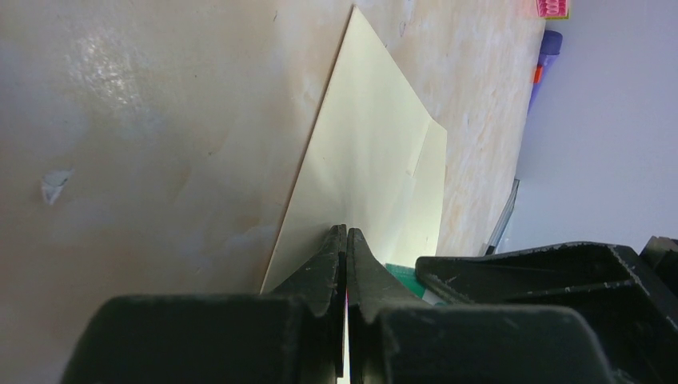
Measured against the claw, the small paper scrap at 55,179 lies left.
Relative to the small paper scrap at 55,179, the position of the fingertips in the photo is lower.
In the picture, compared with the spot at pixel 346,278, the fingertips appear higher.
